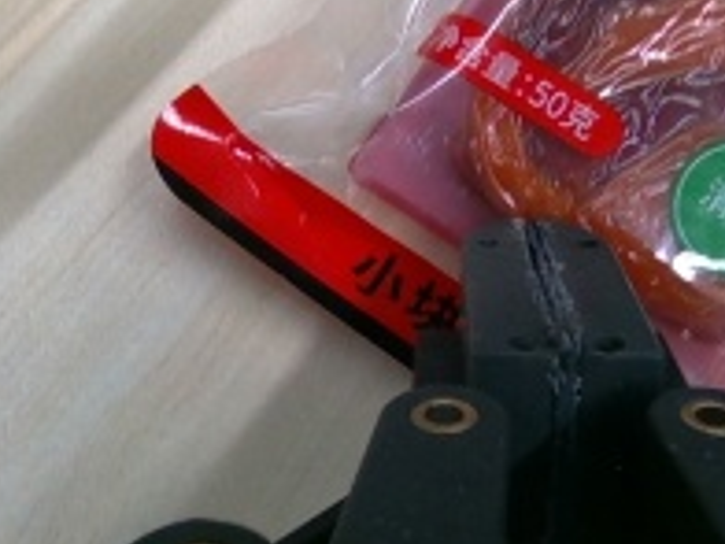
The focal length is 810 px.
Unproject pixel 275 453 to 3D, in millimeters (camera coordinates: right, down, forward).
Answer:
(-11, 24, 111)

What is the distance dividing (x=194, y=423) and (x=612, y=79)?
3.00 inches

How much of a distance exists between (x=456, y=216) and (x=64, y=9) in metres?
0.07

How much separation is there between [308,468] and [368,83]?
5.9cm

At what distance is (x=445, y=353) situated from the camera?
3.45 inches

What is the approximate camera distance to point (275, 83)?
0.13 meters

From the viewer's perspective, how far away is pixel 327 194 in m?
0.11

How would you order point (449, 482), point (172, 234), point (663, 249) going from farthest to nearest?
1. point (172, 234)
2. point (663, 249)
3. point (449, 482)

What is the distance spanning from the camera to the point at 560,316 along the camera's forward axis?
3.10 inches

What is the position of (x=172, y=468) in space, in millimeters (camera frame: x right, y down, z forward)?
(-25, 26, 110)

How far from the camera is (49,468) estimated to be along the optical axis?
0.11 m

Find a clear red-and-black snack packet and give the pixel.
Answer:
[712, 72]

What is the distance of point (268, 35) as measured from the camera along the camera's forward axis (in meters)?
0.13

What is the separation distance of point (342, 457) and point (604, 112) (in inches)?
2.36

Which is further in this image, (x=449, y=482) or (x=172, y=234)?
(x=172, y=234)

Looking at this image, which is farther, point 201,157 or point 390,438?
point 201,157

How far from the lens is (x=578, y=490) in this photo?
0.245 ft

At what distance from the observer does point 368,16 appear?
13.0cm
